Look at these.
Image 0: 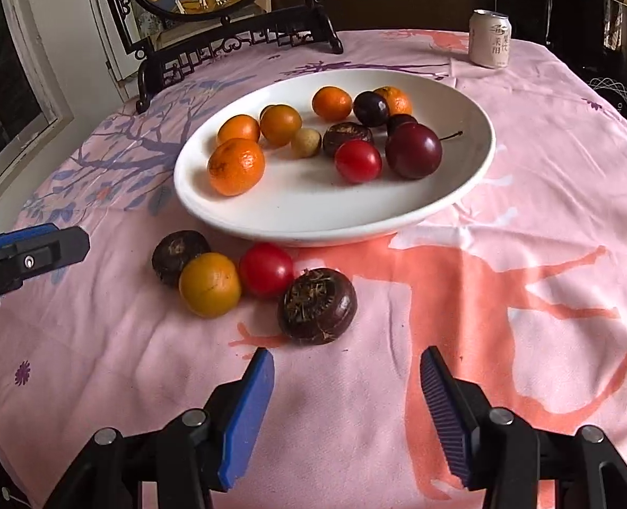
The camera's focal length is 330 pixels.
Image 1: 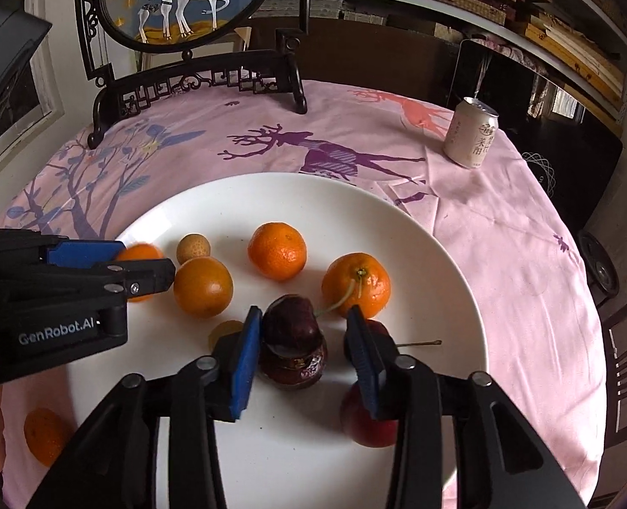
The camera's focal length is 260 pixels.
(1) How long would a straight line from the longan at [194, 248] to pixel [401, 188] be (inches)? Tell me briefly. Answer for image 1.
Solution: I'd say 7.7in.
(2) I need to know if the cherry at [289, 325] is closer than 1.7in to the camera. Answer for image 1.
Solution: Nope.
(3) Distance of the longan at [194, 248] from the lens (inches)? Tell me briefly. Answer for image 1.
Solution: It's about 6.3in away.
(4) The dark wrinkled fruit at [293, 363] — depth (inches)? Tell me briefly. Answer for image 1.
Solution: That's 4.8in.
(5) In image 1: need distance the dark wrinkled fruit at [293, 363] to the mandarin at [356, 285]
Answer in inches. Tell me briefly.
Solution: I get 2.1in.
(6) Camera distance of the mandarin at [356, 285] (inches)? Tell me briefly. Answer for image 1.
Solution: 5.5in or so.
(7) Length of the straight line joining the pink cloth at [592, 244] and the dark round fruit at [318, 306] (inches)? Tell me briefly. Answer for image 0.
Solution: Best guess: 7.2in.
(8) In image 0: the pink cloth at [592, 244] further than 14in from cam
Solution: Nope.
